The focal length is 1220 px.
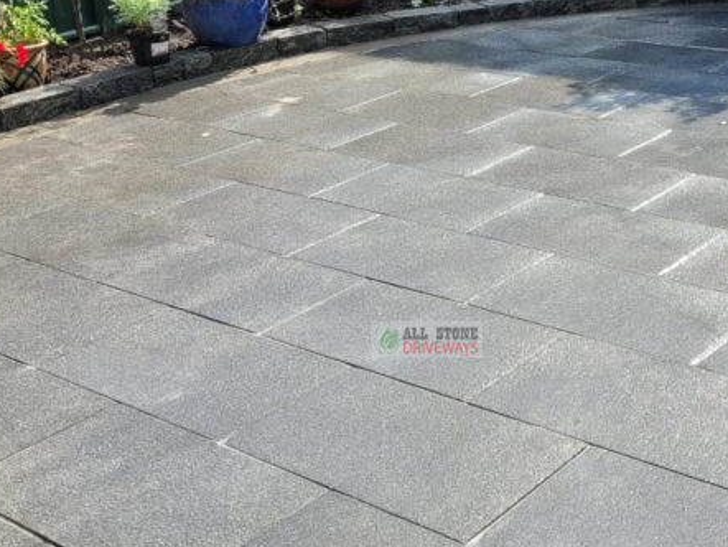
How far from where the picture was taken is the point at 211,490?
3.42 m

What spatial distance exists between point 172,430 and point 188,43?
17.1 ft

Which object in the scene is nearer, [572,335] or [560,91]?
[572,335]

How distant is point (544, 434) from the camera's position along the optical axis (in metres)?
3.59

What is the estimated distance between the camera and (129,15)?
7.92 m

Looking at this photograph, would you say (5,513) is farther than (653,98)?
No

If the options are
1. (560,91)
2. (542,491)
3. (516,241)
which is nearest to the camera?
(542,491)

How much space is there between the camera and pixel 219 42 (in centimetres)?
822

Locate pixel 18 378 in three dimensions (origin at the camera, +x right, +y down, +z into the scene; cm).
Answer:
(-115, 35, 414)

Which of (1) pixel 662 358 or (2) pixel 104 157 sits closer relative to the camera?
(1) pixel 662 358

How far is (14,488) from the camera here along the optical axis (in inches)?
137

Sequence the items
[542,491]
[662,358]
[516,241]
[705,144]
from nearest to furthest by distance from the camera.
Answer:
[542,491] < [662,358] < [516,241] < [705,144]

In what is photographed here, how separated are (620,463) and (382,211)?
234cm

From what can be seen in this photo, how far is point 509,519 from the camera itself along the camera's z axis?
3.19 meters

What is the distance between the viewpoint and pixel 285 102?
744 centimetres

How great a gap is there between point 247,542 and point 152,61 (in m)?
5.25

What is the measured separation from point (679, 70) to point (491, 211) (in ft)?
9.36

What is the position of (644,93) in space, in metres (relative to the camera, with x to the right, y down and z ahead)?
(1.66, -1.06, 7.19)

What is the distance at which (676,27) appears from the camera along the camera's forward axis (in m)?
8.86

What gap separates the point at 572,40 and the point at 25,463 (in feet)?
19.7

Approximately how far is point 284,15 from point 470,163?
340 centimetres

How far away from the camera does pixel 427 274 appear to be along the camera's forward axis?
4.78m

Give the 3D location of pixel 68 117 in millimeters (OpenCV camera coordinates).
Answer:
(-1751, -919, 7414)
